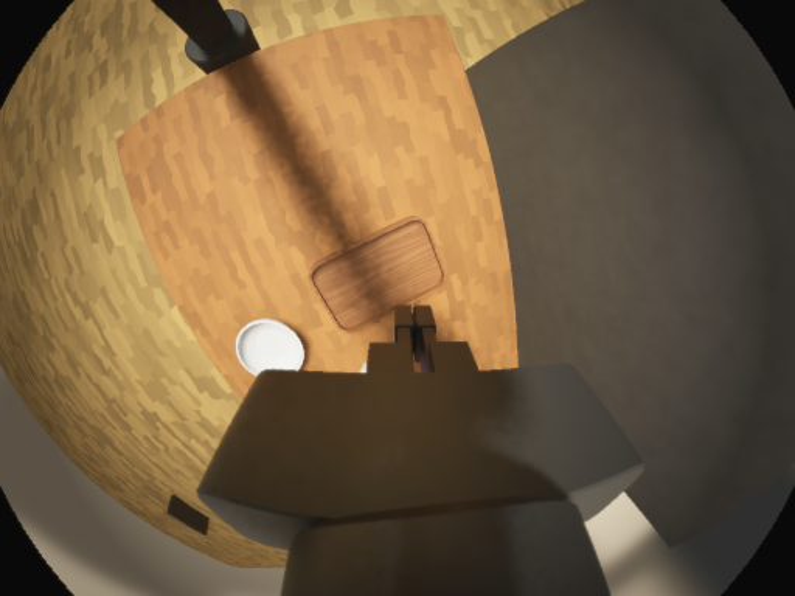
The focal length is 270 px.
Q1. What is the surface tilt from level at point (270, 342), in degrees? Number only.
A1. 0

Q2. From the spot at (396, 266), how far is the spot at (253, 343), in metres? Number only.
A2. 0.236

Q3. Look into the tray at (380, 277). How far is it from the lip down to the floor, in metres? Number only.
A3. 0.011

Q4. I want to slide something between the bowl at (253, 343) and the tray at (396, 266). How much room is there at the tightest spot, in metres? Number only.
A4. 0.052

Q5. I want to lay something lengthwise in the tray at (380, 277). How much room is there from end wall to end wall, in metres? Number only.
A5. 0.162

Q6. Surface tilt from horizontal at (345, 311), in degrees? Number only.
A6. 1

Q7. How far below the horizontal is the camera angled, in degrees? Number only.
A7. 64

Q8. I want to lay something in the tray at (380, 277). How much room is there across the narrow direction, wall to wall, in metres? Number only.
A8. 0.103

